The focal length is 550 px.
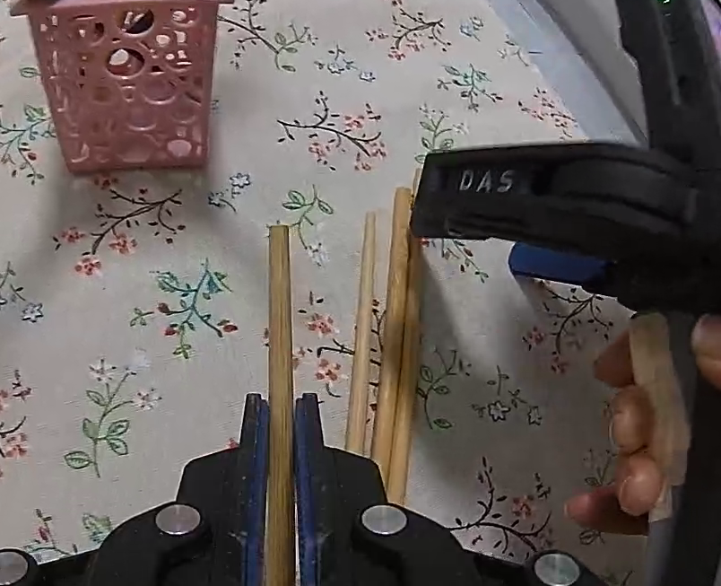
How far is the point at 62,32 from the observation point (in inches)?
6.10

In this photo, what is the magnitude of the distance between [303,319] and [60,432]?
108 millimetres

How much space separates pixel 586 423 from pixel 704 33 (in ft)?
0.590

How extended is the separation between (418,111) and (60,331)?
8.50 inches

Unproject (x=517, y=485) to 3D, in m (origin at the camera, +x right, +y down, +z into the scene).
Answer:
(0.069, 0.082, 0.220)

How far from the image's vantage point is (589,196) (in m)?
0.124

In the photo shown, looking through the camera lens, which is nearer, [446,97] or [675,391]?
[675,391]

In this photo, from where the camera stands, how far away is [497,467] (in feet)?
0.726

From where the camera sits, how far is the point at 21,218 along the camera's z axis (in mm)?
211

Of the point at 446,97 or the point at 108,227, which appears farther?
the point at 446,97

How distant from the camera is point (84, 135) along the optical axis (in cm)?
20.9

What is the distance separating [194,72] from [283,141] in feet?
0.247

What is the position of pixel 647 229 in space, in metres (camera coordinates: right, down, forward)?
(0.066, -0.014, 0.114)

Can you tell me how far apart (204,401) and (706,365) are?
170mm

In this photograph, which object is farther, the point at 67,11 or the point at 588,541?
the point at 588,541

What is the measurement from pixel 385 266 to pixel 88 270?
129mm

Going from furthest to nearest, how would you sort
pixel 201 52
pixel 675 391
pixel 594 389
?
1. pixel 594 389
2. pixel 201 52
3. pixel 675 391

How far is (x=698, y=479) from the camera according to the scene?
117 millimetres

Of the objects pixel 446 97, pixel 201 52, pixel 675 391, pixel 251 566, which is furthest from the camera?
pixel 446 97

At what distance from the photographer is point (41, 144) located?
0.228 metres

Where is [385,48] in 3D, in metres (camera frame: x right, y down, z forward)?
(0.018, -0.148, 0.315)

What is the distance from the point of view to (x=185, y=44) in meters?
0.178

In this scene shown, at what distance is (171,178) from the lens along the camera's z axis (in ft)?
0.790
